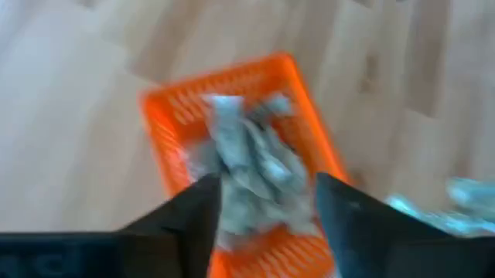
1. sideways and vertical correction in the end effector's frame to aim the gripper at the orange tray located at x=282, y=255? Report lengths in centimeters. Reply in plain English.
The in-plane displacement from the gripper axis to the orange tray located at x=282, y=255 amounts to 1.5cm to the right and 9.2cm down.
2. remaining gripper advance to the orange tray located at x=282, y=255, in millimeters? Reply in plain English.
Projected onto the approach axis, the distance from the fingertips to the orange tray located at x=282, y=255 comes to 54mm.
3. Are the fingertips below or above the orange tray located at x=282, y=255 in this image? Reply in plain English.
In the image, the fingertips are above the orange tray located at x=282, y=255.
